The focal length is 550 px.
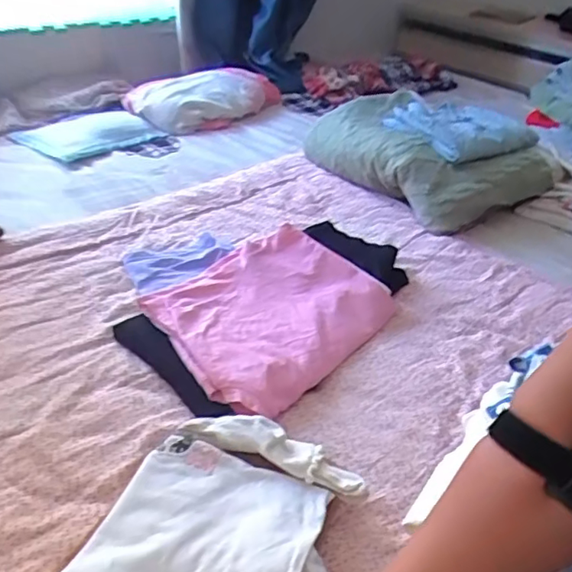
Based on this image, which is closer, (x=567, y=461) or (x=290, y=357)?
(x=567, y=461)

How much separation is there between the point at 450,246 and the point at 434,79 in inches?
45.12

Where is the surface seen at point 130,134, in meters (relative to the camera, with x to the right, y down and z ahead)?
(-0.426, -0.414, 1.515)

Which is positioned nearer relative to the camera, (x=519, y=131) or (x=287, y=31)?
(x=519, y=131)

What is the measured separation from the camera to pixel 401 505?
2.024ft

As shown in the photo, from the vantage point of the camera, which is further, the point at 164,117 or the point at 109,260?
the point at 164,117

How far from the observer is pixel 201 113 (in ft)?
5.460

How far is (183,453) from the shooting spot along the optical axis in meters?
0.611

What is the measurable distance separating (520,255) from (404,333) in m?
0.399

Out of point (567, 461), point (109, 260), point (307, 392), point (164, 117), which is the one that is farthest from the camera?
point (164, 117)

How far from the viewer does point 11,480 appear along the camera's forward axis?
0.604 meters

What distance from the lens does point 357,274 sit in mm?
942

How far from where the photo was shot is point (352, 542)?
0.575m

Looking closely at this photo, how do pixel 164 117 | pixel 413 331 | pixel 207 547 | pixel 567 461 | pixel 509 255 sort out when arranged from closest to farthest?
pixel 567 461, pixel 207 547, pixel 413 331, pixel 509 255, pixel 164 117

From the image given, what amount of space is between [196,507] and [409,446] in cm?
27.8

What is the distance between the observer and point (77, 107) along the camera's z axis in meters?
1.570

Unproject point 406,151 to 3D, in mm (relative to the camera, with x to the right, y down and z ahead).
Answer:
(260, -292, 1197)

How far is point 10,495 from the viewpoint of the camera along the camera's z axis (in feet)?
1.935

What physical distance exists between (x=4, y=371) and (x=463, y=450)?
1.914ft

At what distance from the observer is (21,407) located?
0.689m

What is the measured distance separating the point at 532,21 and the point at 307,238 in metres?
2.119

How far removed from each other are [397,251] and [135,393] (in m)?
0.567

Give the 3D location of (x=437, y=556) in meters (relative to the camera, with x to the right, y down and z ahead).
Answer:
(0.089, 0.159, 0.326)
